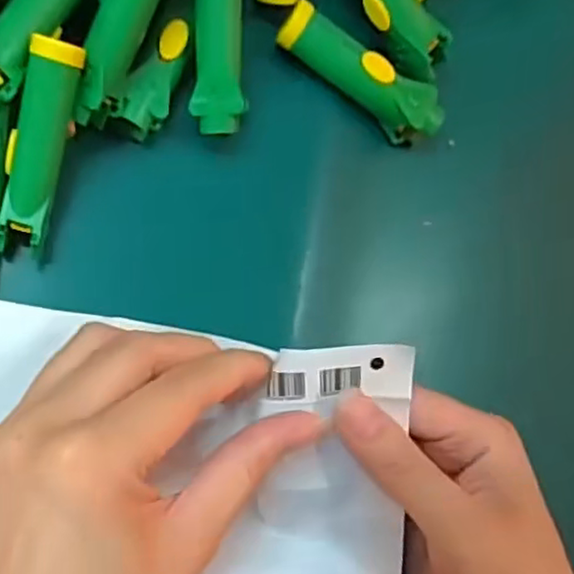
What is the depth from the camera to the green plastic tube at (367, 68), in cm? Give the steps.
Edges: (291, 9), (435, 133)
Real span parallel to the image plane ≈ 8.3 cm
Apparent span = √((435 − 291)² + (133 − 9)²) = 190 px
Focal length ≈ 650 px
Depth = focal length × real span / apparent span = 650 × 8.3 / 190 = 28.4 cm
